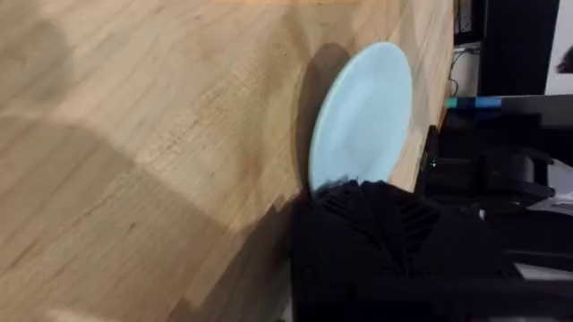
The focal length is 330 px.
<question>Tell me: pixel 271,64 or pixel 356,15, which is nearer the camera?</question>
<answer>Pixel 271,64</answer>
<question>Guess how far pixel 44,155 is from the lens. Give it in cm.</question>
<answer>7.3 cm</answer>
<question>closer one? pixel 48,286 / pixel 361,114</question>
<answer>Pixel 48,286</answer>
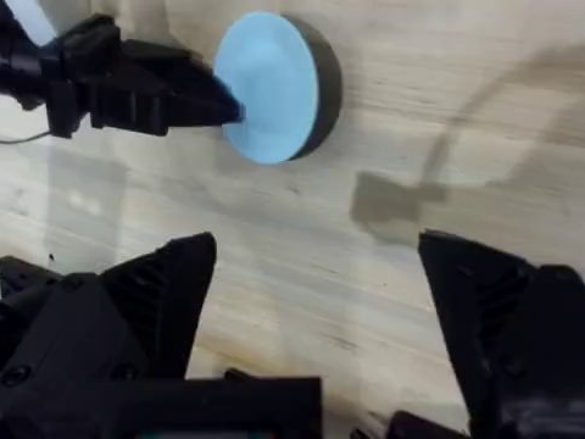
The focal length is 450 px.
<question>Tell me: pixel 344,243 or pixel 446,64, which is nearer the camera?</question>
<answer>Pixel 446,64</answer>
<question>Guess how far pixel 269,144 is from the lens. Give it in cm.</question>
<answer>36.9 cm</answer>
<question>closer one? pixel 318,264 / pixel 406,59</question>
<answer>Pixel 406,59</answer>
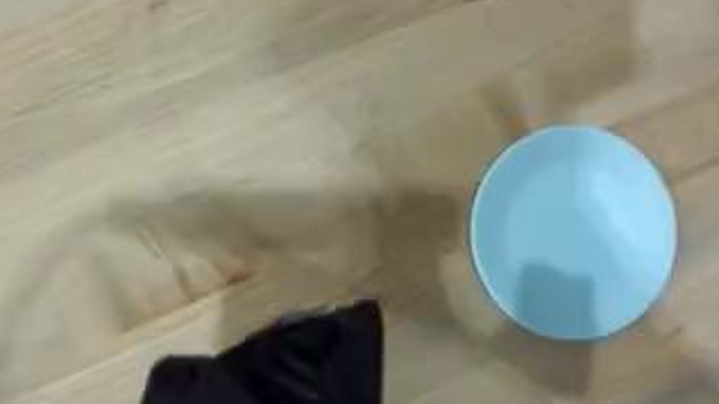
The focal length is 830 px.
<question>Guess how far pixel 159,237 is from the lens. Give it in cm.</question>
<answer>41.9 cm</answer>
